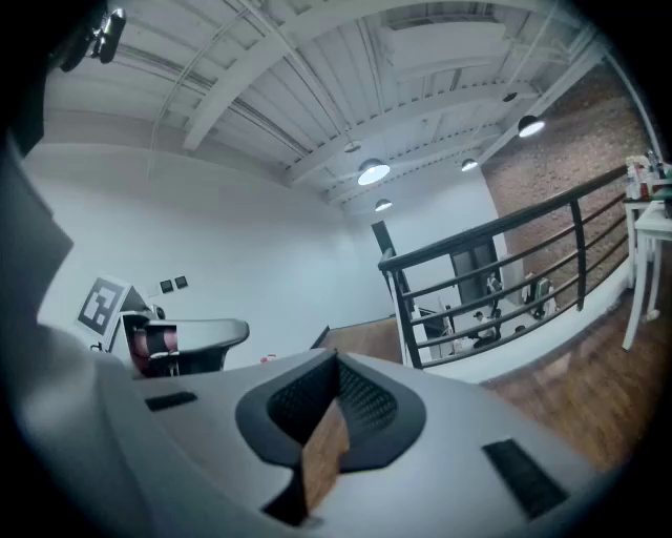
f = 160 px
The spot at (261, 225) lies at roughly 2.1 metres from the camera.
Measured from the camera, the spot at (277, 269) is 2.2 metres away.
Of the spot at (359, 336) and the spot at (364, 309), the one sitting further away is the spot at (364, 309).
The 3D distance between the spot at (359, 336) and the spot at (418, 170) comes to 6.3 metres.
